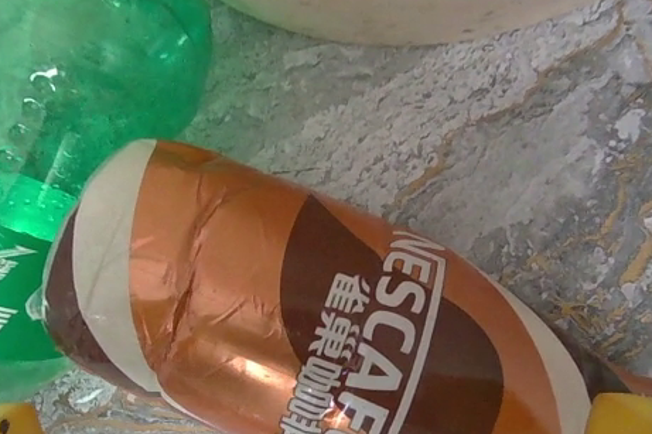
Q1. To crop this photo so the brown bottle at (304,325) is cut out but the green bottle at (82,60) stays in, which side should be trimmed: right or left?
A1. right

Q2. Which side of centre would the green bottle at (82,60) appear on in a copy of this photo wrongly mirrored left-to-right once, right or left?
A2. right

